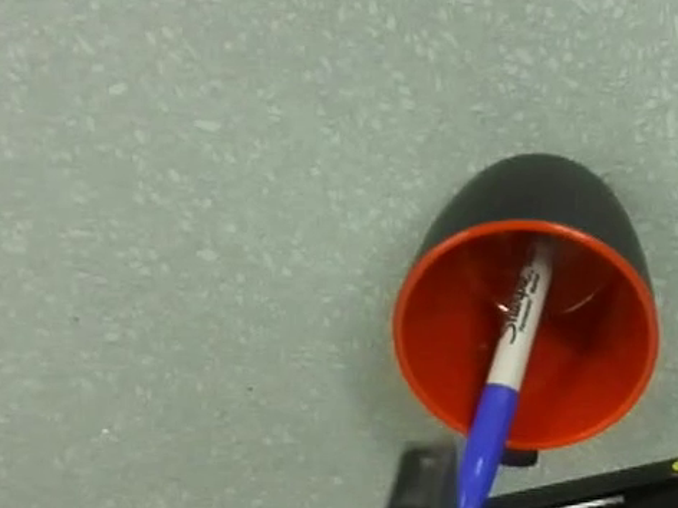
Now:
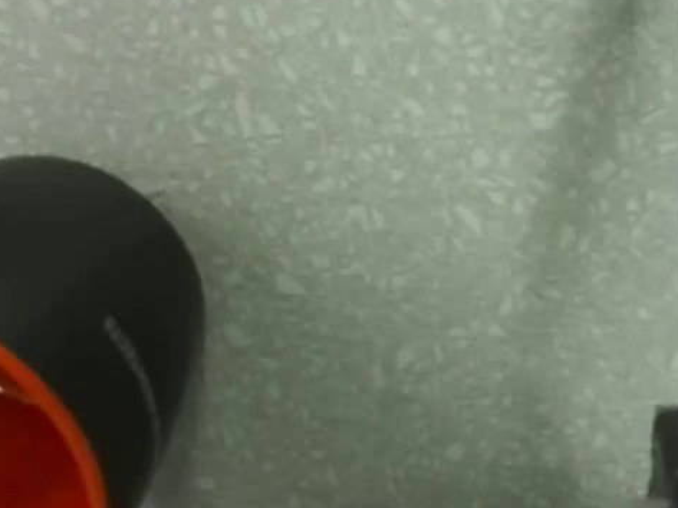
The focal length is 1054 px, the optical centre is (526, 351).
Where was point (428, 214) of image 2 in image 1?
out of view
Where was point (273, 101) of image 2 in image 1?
out of view
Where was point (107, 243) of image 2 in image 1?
[608, 205]
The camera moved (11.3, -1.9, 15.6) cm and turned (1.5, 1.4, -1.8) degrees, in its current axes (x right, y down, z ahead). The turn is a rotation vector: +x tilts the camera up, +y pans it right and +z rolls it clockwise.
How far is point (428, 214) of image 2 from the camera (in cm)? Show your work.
Same point in image 1: out of view, so can't triangulate
Depth by eye ~ 25.7 cm
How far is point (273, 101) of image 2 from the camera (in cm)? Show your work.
Same point in image 1: out of view, so can't triangulate
Depth by eye ~ 24.5 cm
